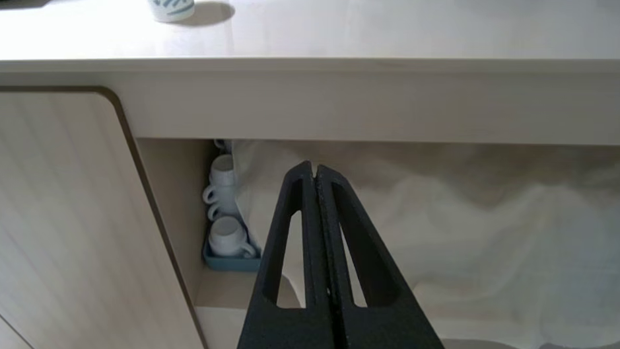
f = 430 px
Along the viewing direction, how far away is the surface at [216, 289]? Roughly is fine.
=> 798 millimeters
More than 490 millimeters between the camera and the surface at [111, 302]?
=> yes
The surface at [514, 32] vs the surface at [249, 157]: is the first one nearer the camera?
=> yes
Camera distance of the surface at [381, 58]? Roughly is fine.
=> 431 millimeters
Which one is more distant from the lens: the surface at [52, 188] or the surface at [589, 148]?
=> the surface at [589, 148]
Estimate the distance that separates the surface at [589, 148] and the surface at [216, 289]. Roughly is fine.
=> 696 millimeters
